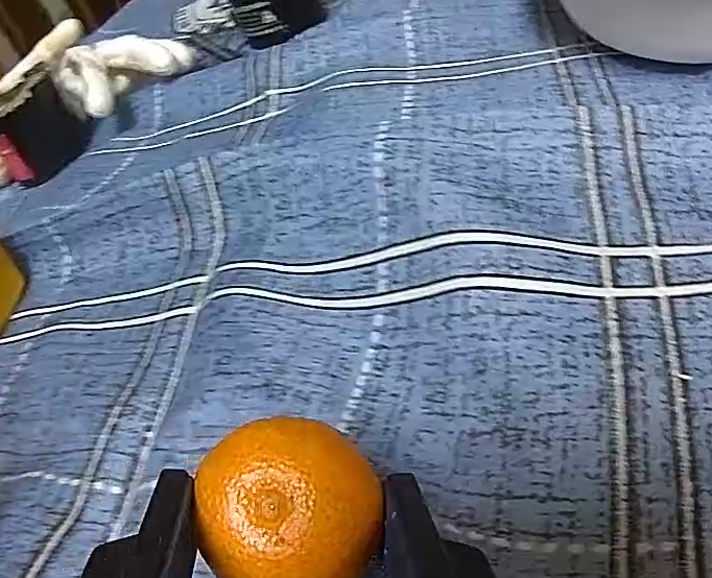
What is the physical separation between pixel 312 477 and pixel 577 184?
0.442 ft

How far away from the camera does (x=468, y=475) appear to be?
0.146 metres

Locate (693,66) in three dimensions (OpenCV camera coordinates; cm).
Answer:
(14.3, -9.3, 23.1)

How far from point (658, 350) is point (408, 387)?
0.067m

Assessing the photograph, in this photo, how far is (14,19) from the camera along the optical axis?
55.07 inches

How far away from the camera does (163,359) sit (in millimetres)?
206

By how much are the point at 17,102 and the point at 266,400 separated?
10.95 inches

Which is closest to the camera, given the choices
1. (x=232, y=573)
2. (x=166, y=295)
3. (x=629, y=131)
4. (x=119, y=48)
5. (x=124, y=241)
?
(x=232, y=573)

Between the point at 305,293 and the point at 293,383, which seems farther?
the point at 305,293

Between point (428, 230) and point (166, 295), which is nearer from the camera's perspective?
point (428, 230)

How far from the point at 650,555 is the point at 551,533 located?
0.023 metres

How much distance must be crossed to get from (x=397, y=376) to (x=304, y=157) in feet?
0.306

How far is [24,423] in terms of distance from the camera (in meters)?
0.210

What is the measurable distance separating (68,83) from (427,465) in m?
0.335

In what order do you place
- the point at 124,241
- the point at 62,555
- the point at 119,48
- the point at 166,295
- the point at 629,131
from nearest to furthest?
1. the point at 62,555
2. the point at 629,131
3. the point at 166,295
4. the point at 124,241
5. the point at 119,48

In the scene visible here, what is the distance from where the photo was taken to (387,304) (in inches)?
7.41

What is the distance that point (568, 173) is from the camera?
19.7cm

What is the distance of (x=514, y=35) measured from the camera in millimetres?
288

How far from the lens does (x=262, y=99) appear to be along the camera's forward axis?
0.320 m

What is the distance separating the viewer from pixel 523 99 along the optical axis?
0.822ft

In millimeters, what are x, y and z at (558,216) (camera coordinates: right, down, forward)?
(61, -22, 187)

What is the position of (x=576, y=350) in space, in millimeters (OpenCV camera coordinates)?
(57, 15, 158)

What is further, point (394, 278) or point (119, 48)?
point (119, 48)
